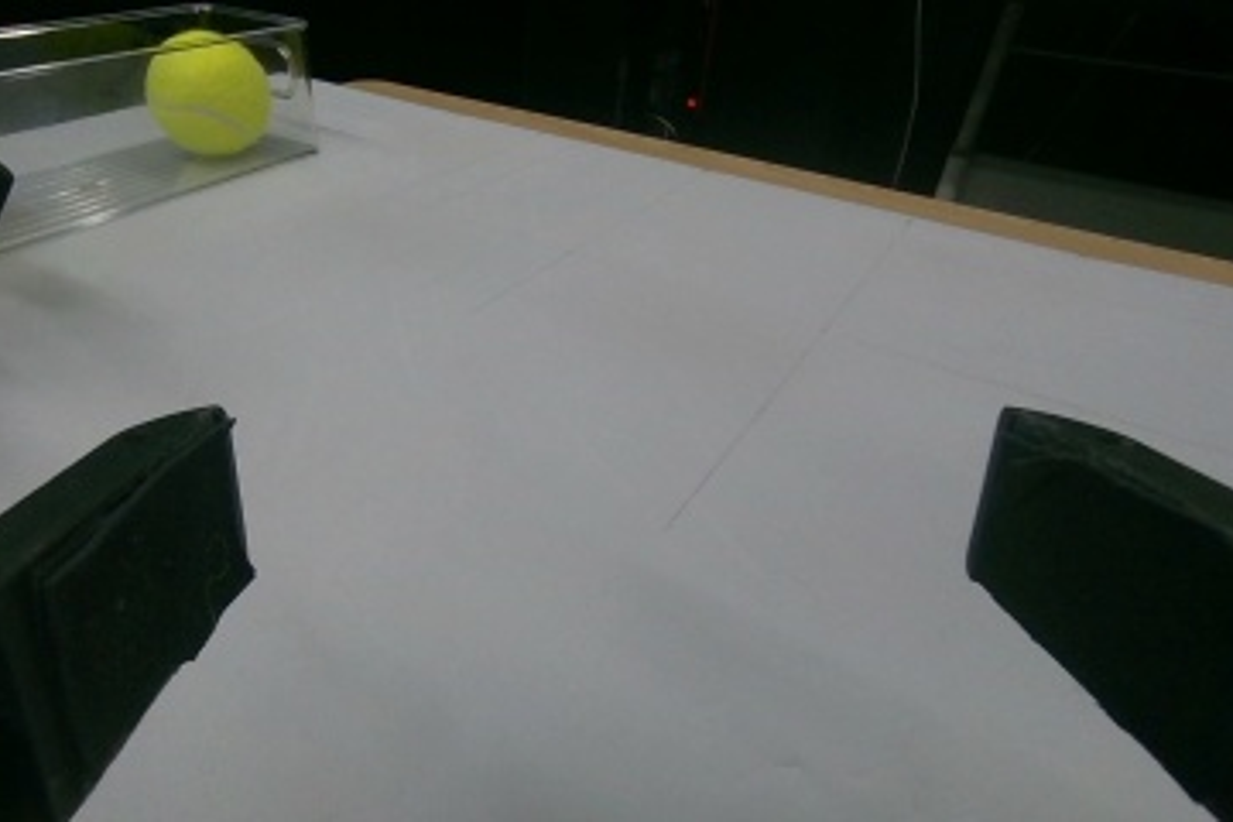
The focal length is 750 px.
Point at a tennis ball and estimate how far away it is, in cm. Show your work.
Pixel: (210, 94)
Endpoints: (161, 47), (253, 139)
Apparent size = sqrt((253 - 161)^2 + (139 - 47)^2) = 130 px
Real size: about 6.4 cm
Distance from the camera = focal length * real size / apparent size = 750 * 6.4 / 130 = 36.9 cm
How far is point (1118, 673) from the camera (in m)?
0.074
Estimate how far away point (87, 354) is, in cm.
26.8
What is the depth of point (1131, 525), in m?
0.071
